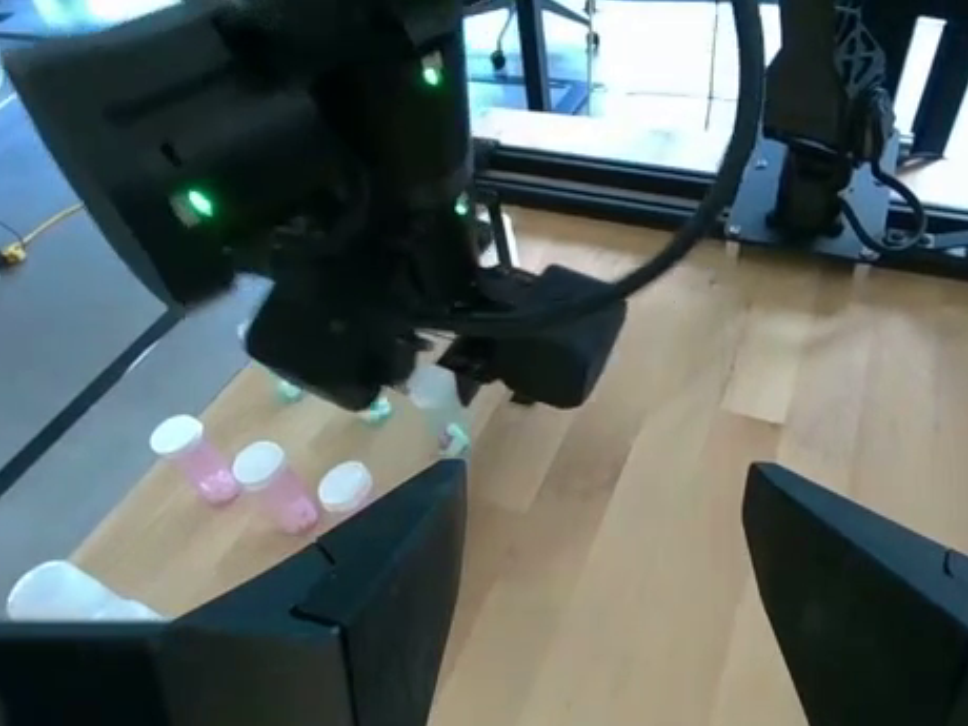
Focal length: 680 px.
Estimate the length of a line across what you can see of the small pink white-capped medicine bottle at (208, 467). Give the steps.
Real size: about 6.2 cm
Endpoints: (164, 423), (235, 495)
Size in the image = sqrt((235 - 164)^2 + (495 - 423)^2) = 101 px
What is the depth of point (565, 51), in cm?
284.3
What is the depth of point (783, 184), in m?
0.566
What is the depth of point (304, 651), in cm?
5.5
